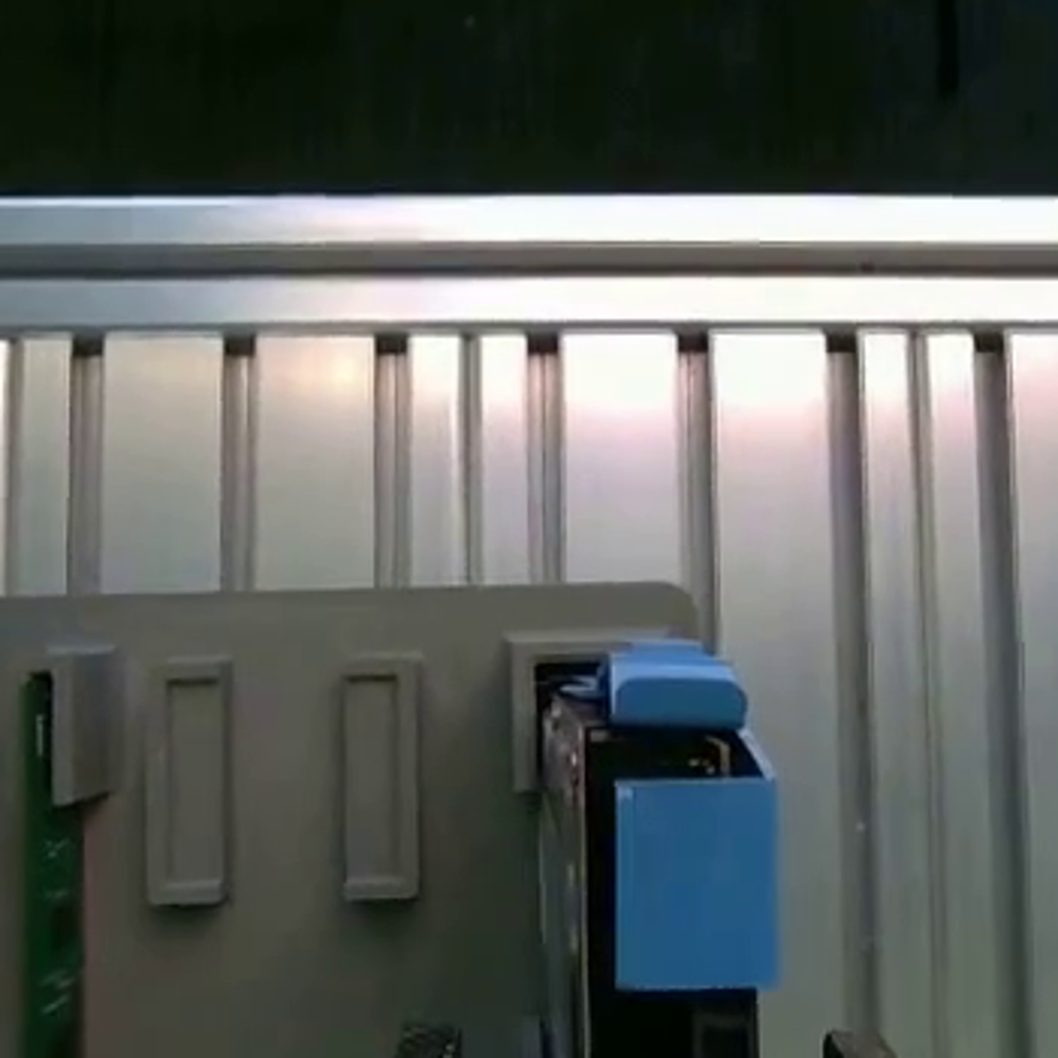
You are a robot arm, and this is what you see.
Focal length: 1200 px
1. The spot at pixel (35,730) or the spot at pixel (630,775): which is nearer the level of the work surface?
spot at pixel (35,730)
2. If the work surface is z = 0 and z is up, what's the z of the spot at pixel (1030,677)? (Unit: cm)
0.0
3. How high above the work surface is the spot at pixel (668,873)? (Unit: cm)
16.0
